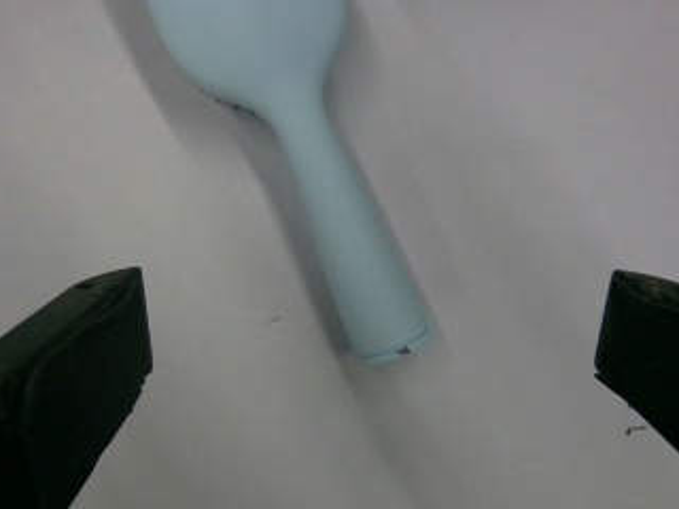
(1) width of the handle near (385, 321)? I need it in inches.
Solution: Roughly 1.0in.
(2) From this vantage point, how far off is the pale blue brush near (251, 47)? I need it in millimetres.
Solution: I'd estimate 161mm.
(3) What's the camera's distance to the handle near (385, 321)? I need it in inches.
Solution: Estimated at 6.5in.
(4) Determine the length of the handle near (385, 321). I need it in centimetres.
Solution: Roughly 10.1cm.
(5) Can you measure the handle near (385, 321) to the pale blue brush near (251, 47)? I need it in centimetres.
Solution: Looks like 10.7cm.
